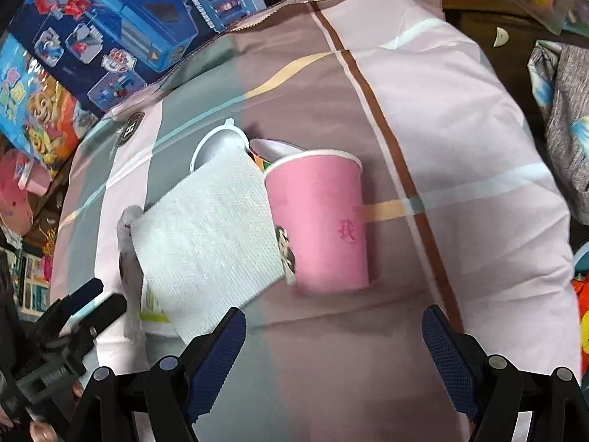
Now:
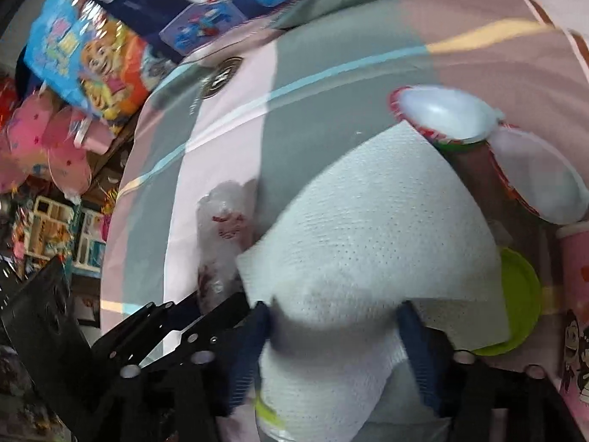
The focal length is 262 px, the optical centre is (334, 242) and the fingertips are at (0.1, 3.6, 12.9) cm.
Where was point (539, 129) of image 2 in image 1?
[296, 134]
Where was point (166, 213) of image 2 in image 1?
[94, 235]
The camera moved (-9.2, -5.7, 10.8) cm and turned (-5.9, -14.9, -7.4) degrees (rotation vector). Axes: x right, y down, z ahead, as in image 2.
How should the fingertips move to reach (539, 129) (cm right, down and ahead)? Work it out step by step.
Same point in image 1: (296, 134)
Lens distortion: too large to triangulate
Estimated depth ≈ 12.0 cm
Right of the camera ≈ 13.5 cm
Down from the camera ≈ -7.4 cm
From the fingertips = (right, down, depth) − fingertips = (13.5, -7.4, 12.0) − (0.1, 3.6, 12.9) = (13.4, -11.0, -0.9) cm
Between the fingers? no
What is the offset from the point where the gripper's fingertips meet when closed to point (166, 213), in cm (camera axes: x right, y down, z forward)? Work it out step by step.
Same point in image 1: (94, 235)
Lens distortion: too large to triangulate
Estimated depth ≈ 26.4 cm
Right of the camera ≈ -19.9 cm
Down from the camera ≈ -3.4 cm
From the fingertips = (right, down, depth) − fingertips = (-19.9, -3.4, 26.4) − (0.1, 3.6, 12.9) = (-20.0, -7.0, 13.5) cm
Between the fingers? no
